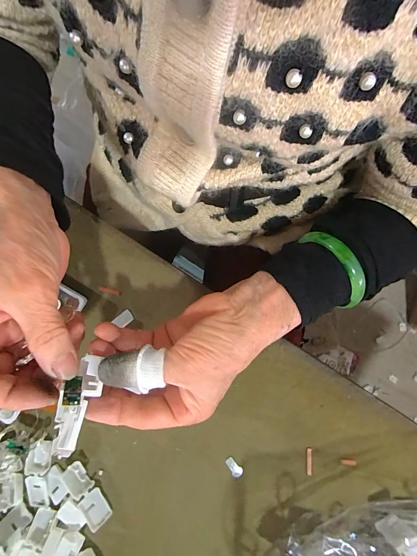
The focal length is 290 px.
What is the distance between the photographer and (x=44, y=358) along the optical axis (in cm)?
17.0

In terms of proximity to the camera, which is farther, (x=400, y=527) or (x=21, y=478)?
(x=21, y=478)

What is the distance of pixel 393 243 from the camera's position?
0.794 ft

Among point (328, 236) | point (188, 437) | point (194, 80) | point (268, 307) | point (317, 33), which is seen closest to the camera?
point (317, 33)

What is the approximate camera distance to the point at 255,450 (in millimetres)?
258

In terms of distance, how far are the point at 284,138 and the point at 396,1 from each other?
0.074 meters

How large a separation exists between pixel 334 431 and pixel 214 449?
10.7cm

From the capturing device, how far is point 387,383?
2.944ft

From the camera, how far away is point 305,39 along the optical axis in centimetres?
13.2

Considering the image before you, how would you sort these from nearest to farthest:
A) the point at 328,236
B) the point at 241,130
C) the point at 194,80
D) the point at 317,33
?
the point at 317,33, the point at 194,80, the point at 241,130, the point at 328,236

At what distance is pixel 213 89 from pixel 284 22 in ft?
0.133

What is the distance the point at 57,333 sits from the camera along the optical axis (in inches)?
6.76

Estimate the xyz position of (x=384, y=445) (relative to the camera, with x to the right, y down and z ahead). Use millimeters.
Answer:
(152, 145, 254)

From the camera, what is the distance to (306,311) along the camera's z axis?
222 millimetres

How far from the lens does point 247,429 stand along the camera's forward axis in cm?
26.0

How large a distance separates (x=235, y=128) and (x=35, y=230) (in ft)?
0.448

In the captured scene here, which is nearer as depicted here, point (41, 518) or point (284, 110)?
point (284, 110)

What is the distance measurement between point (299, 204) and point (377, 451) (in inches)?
9.33

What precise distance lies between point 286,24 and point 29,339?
20.4 cm

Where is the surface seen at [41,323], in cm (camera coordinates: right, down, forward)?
(-9.5, 2.6, 16.7)

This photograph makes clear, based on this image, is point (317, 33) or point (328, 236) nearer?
point (317, 33)

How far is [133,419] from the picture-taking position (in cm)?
19.6

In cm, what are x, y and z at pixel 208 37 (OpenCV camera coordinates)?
(0.0, -11.0, 13.4)
